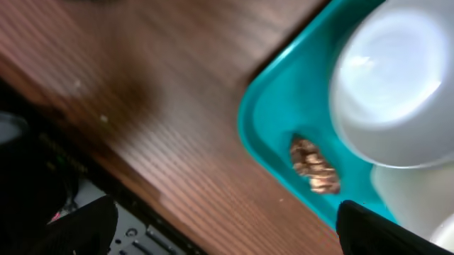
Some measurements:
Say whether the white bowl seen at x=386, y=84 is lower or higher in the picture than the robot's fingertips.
higher
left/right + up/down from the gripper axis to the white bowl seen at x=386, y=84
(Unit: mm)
130 millimeters to the right, 22 millimeters up
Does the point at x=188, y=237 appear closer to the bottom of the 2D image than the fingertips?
yes
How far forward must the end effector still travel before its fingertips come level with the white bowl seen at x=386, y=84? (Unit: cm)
11.2 centimeters
